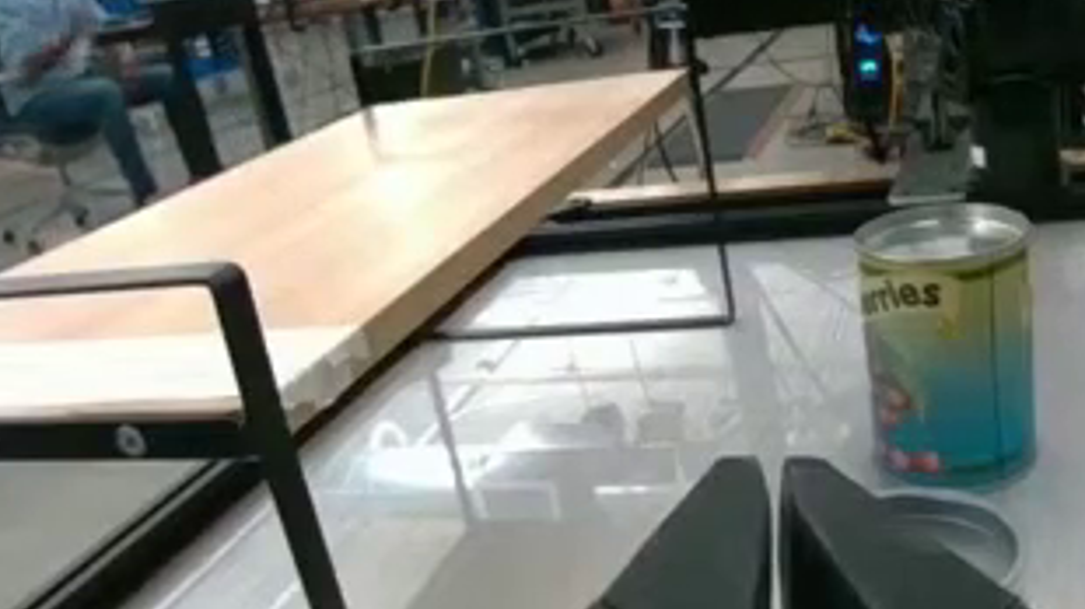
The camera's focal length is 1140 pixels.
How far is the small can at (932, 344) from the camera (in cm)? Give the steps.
Actual span ≈ 6.2 cm
Endpoints: (865, 348), (1029, 339)
Span in pixels = √((1029 - 865)² + (348 - 339)²) = 164 px
Distance = focal length · actual span / span in pixels = 1140 · 6.2 / 164 = 43.1 cm
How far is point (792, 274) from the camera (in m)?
0.709
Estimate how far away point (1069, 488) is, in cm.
43.4
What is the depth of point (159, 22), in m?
4.095
